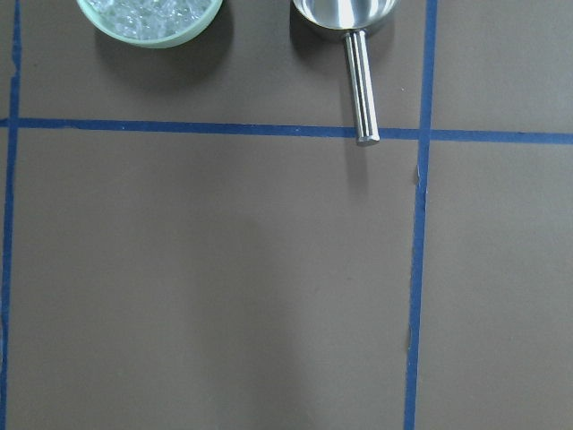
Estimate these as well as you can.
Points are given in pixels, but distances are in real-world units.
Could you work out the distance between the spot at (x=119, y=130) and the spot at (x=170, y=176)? The vector from the spot at (x=119, y=130) to the spot at (x=170, y=176) has a length of 7 centimeters.
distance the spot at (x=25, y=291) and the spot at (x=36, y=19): The spot at (x=25, y=291) and the spot at (x=36, y=19) are 27 centimeters apart.
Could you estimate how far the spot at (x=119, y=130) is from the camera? The distance from the camera to the spot at (x=119, y=130) is 40 centimeters.
